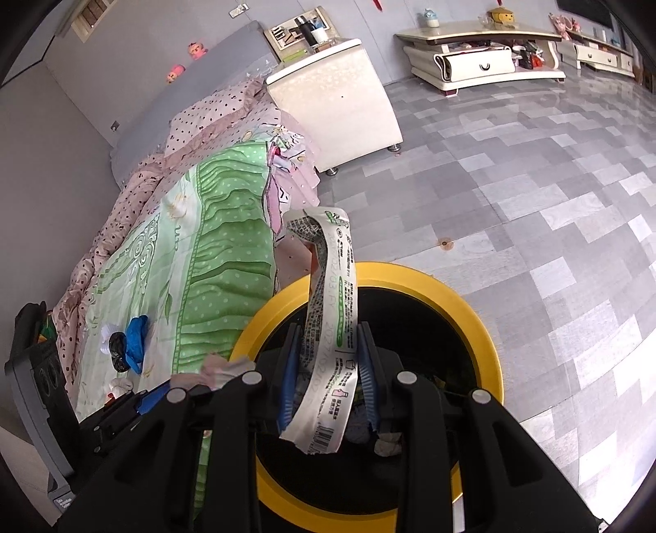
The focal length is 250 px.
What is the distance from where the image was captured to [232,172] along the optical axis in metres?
0.451

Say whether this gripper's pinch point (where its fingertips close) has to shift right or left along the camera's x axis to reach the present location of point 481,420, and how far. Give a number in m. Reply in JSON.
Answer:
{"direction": "right", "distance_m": 0.043}

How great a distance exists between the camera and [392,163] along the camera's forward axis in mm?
1106

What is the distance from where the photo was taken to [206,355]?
27.2 cm

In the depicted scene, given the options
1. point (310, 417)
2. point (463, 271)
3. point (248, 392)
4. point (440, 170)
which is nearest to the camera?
point (248, 392)

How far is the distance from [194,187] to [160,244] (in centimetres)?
16.3

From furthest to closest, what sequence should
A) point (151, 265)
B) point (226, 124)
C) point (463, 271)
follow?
point (226, 124)
point (463, 271)
point (151, 265)

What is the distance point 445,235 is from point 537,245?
0.335 m

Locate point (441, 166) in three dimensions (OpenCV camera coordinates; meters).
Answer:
(0.490, -0.438, 0.964)

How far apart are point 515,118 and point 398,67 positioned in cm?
119.4

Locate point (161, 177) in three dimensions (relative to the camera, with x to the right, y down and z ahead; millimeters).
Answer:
(-1221, -646, 1458)

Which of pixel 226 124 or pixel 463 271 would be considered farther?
pixel 226 124

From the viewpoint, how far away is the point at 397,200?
969 mm

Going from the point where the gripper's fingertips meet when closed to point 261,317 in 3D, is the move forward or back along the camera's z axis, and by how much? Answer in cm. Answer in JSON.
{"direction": "forward", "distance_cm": 14.4}

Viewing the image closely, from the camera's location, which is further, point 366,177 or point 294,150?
point 366,177

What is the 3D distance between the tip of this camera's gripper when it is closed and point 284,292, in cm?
15.6

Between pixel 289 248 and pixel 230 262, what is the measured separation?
8.69 inches

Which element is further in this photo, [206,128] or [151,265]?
[206,128]

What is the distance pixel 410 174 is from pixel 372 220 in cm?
29.4

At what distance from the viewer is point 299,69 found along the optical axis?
826 millimetres

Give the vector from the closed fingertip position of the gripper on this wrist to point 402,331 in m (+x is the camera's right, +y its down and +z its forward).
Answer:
(0.075, 0.030, 0.118)

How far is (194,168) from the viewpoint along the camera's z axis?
1.664 ft

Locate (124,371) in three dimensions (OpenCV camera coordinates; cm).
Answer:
(-41.0, 20.9, 34.4)

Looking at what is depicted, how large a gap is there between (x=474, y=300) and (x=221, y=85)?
1.979 metres

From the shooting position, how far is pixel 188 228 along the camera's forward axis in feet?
1.476

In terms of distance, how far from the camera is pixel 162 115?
1.481 metres

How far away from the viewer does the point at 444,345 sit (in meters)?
0.210
